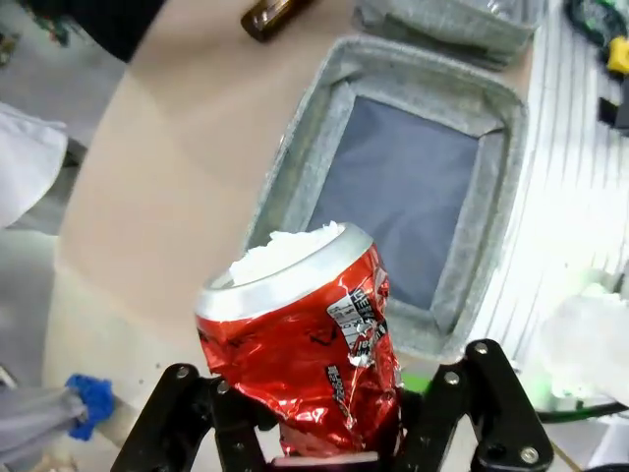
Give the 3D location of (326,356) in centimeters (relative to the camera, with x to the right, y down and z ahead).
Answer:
(0.3, 3.2, 9.6)

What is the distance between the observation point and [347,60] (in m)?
0.371

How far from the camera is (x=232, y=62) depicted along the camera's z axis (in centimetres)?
45.0

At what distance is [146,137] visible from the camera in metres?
0.464

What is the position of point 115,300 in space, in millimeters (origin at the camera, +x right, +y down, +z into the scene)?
(-282, 83, 447)

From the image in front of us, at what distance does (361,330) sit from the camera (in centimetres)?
9.6

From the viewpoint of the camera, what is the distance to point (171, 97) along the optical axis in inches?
18.26

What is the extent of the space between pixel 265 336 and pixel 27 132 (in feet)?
2.374

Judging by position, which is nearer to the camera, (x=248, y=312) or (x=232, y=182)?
(x=248, y=312)

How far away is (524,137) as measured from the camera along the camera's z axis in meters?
0.297

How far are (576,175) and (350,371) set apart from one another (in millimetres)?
589

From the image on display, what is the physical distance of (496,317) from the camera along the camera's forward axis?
0.483 metres

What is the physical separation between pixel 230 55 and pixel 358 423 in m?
0.497

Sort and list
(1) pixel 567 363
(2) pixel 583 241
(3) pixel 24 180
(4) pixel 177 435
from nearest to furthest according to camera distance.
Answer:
(4) pixel 177 435
(1) pixel 567 363
(2) pixel 583 241
(3) pixel 24 180

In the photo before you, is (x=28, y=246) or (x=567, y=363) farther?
(x=28, y=246)

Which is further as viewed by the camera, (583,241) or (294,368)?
(583,241)

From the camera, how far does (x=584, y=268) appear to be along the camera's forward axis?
44.9 cm

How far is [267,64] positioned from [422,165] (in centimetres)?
24.6

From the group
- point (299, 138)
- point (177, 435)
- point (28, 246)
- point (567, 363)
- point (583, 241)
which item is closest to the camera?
point (177, 435)

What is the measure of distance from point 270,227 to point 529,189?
412 mm

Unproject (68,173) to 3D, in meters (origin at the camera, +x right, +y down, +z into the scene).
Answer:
(-0.537, -0.148, 0.639)

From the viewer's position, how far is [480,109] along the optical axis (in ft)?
1.188

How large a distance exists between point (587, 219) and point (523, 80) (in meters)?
0.263
